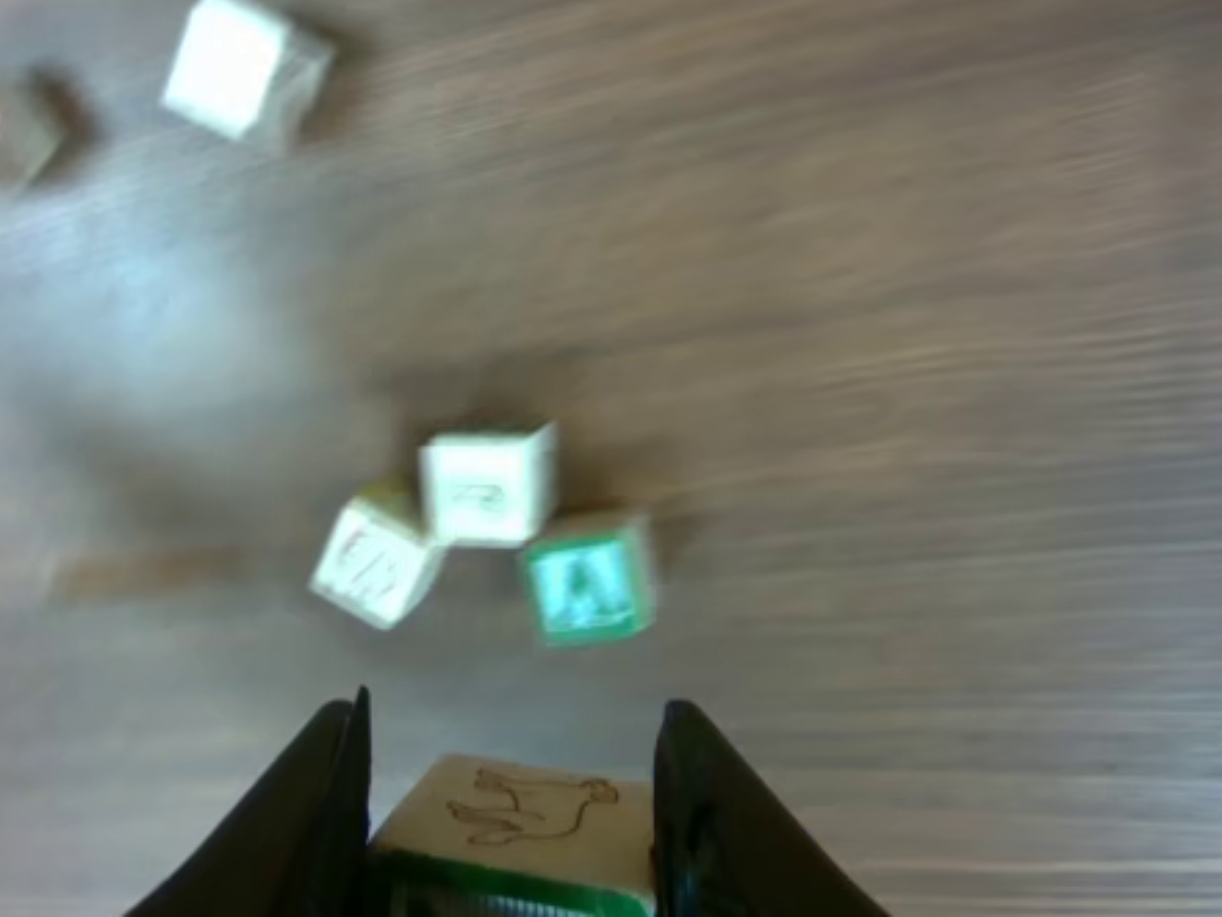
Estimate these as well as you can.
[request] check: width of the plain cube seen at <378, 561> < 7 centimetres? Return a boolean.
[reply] true
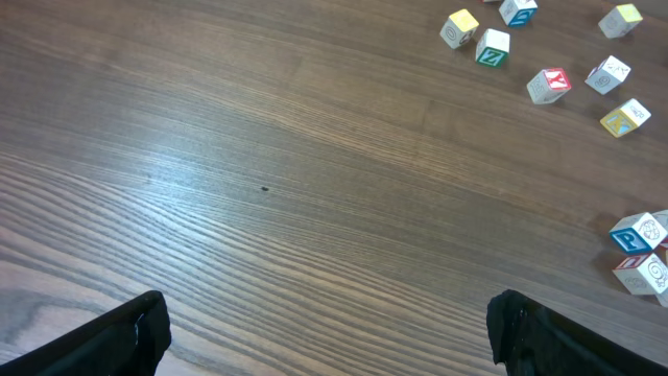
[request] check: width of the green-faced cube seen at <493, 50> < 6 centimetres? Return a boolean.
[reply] true
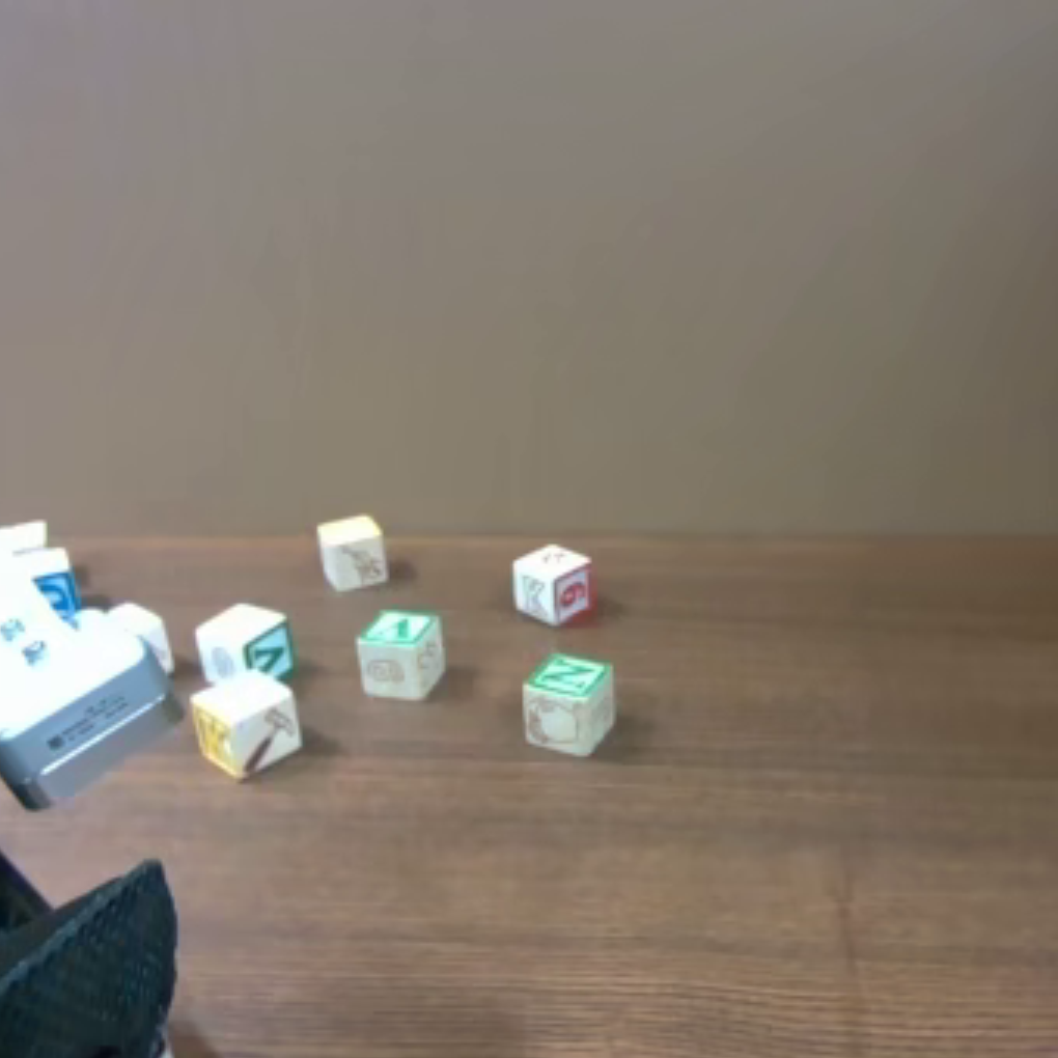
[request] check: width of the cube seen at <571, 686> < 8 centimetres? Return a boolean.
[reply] true
